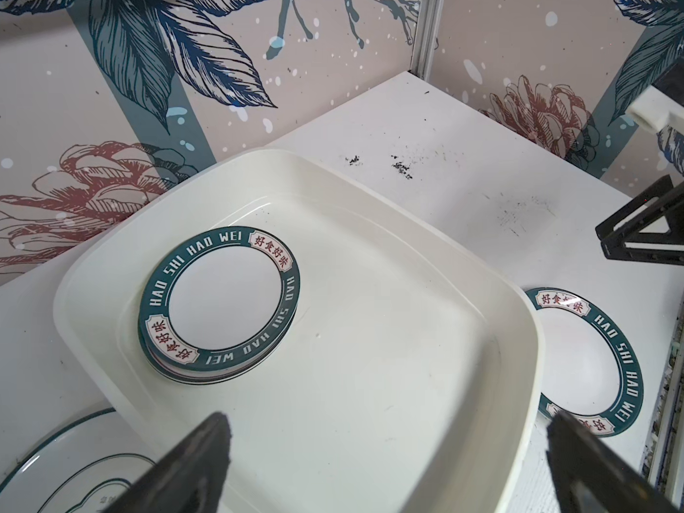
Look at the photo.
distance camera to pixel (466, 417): 37 cm
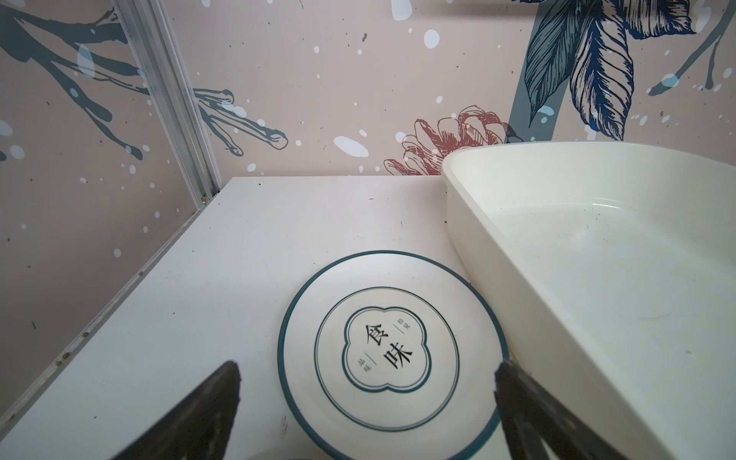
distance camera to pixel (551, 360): 15 cm
